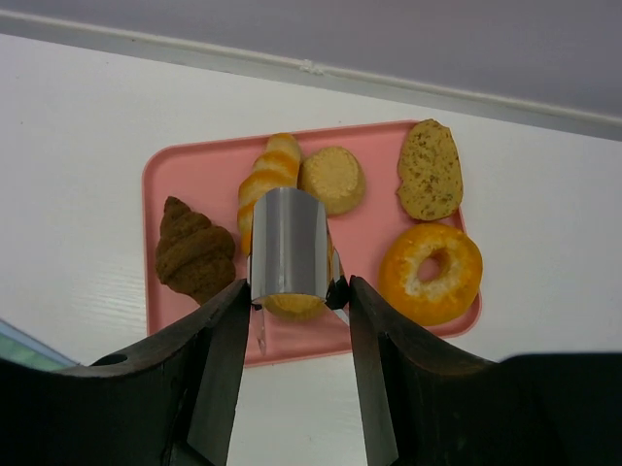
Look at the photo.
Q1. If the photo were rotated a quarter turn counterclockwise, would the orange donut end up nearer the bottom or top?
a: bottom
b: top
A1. b: top

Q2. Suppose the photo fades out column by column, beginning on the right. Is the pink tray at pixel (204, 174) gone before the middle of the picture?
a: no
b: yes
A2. a: no

